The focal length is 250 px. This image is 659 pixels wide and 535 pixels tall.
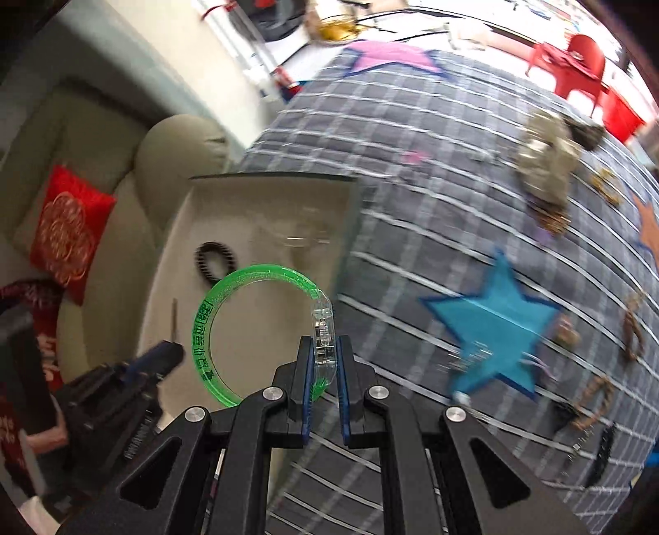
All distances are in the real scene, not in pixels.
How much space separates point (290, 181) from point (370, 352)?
0.547 ft

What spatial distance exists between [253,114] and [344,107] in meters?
1.011

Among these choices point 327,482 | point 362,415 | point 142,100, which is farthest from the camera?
point 142,100

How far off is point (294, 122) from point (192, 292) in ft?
0.793

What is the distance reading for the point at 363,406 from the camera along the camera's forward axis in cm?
7.3

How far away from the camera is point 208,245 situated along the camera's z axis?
9.99 inches

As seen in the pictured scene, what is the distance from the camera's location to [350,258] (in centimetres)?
21.5

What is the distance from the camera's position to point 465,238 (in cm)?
19.0

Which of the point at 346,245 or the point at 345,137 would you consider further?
the point at 345,137

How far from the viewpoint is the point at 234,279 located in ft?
0.440

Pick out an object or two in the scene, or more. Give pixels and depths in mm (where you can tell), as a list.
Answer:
- green glitter bangle [214,325]
- grey checked bedspread [453,206]: 198 mm

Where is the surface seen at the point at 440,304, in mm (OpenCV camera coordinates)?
(94, 19, 186)

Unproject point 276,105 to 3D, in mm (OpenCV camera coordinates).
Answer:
(-238, -918, 1077)

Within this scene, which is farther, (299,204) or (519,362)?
(299,204)

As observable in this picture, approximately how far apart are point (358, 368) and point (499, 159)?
0.831ft

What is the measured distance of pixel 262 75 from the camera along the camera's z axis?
91.8cm

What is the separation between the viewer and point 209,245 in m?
0.254

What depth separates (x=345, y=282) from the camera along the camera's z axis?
212mm
